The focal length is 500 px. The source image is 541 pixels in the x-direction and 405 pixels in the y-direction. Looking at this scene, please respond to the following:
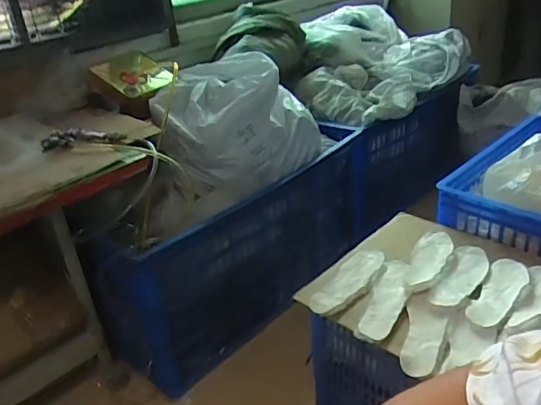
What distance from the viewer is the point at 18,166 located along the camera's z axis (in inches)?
46.60

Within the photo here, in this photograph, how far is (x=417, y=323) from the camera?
108.0 cm

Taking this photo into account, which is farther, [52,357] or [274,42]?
[274,42]

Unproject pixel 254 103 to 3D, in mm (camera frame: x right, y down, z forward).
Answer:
(-48, -292, 1465)

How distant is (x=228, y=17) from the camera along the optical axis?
2.195 m

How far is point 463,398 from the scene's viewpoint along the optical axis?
0.332 m

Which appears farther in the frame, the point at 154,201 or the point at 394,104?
the point at 394,104

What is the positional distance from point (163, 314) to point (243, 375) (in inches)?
12.86

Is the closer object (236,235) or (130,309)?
(130,309)

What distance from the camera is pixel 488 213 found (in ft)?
4.408

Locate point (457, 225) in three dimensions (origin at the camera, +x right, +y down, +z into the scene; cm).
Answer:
(52.4, 6.5, 142.5)

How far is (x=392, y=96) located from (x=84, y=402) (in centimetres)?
147.3

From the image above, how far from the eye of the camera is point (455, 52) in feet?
6.766

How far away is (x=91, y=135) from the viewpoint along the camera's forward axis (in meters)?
1.323

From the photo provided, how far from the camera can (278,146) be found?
60.46 inches

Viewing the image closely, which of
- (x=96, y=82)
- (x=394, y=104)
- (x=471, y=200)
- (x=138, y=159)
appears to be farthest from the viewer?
(x=394, y=104)

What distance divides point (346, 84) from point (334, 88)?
0.182 feet

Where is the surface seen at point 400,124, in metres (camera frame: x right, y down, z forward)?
(0.522, -0.317, 2.033)

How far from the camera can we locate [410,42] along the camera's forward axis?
2259 mm

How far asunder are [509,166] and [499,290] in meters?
0.361

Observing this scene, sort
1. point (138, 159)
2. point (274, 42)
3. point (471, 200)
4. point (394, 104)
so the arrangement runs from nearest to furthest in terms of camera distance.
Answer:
1. point (138, 159)
2. point (471, 200)
3. point (394, 104)
4. point (274, 42)

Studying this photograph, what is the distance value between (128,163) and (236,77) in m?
0.472

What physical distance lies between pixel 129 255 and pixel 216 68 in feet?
2.173
